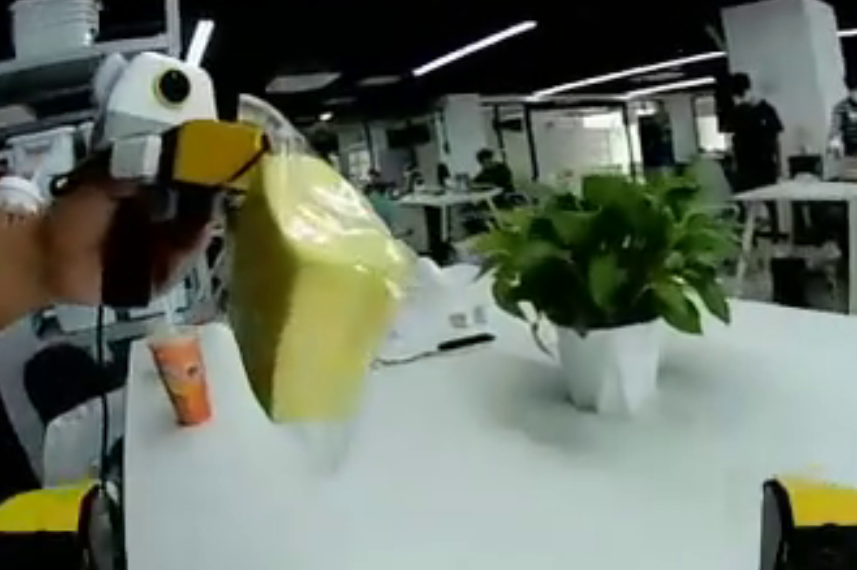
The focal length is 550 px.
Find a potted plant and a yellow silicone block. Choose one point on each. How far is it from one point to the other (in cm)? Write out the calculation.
Potted plant: at (616, 258), depth ≈ 63.8 cm
Yellow silicone block: at (319, 274), depth ≈ 17.0 cm
Offset in the image plane ≈ 25.2 cm
Depth offset = 63.8 − 17.0 = 46.8 cm
Straight-line distance = √(offset in the image plane² + depth offset²) = √(25.2² + 46.8²) = 53.2 cm
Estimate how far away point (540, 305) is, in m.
0.722
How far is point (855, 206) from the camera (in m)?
2.317
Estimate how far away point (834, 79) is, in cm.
408.9
